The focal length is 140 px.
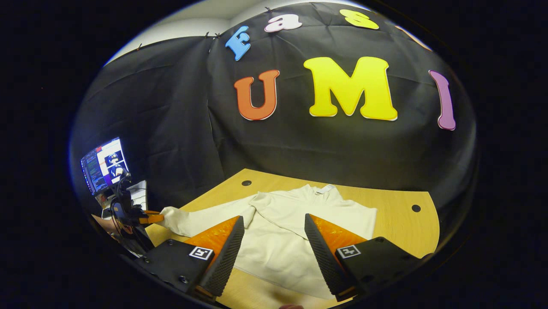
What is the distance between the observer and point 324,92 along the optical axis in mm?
507

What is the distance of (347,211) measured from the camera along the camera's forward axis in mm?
440

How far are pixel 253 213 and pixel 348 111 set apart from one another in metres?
0.604

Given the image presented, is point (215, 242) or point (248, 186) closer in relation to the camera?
point (215, 242)

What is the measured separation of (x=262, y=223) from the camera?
1.438ft

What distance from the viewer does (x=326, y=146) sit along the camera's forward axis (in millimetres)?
599

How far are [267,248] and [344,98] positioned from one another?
67.0 cm

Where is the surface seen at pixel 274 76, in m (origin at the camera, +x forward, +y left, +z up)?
(0.603, 0.001, 0.485)

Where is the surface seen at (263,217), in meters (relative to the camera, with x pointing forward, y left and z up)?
(0.474, 0.042, -0.253)

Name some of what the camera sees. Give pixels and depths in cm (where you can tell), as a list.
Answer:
- cream sweatshirt (295,223): 42.7 cm
- wooden table (398,223)

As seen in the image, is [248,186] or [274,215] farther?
[248,186]

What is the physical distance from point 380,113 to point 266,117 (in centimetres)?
57.3

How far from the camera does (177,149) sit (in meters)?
0.826

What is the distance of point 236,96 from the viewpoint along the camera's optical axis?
785 mm

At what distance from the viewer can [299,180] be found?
0.746 meters

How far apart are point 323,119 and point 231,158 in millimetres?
750

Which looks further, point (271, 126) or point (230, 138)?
point (230, 138)

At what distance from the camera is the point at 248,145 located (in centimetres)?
87.0
